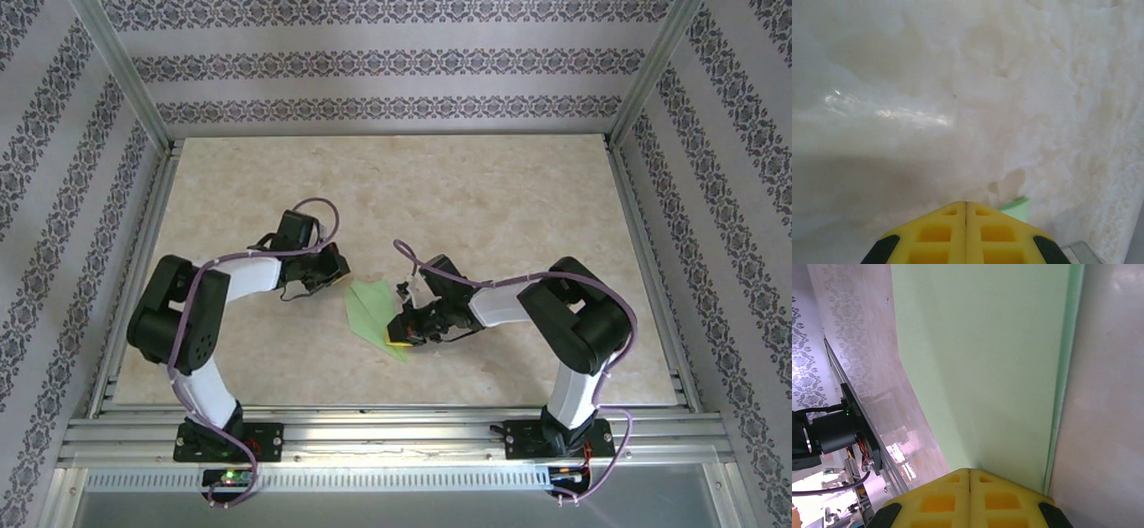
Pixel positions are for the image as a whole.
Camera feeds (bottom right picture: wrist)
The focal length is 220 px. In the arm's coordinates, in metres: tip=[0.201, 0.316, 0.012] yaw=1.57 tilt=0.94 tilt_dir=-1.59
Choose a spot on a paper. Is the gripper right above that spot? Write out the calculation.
Paper: at (990, 363)
Where the gripper would land: (979, 474)
Gap right in the image ≈ 0.005 m
Gap up in the image ≈ 0.052 m
Image right, in the arm's axes = (cos(yaw), sin(yaw)) = (cos(1.57), sin(1.57)) = (0.001, 1.000)
Image up, in the arm's axes = (-sin(yaw), cos(yaw)) = (-1.000, 0.001)
Move = gap right × image right + gap up × image up = 0.005 × (0.001, 1.000) + 0.052 × (-1.000, 0.001) = (-0.052, 0.005) m
Goal = tip + move = (0.201, 0.316) + (-0.052, 0.005) = (0.149, 0.321) m
Length of the move = √((-0.052)² + 0.005²) = 0.052 m
Lined up (within 0.02 m)? 0.052 ≥ 0.02, so no
